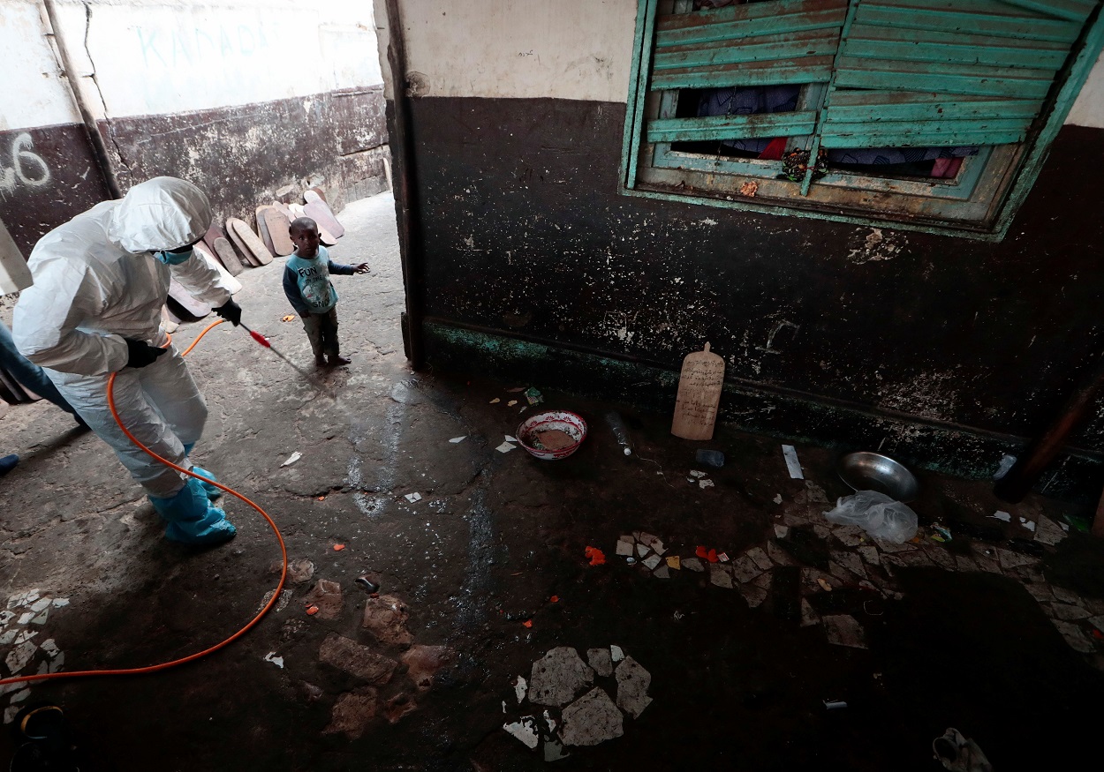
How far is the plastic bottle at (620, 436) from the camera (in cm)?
399.4
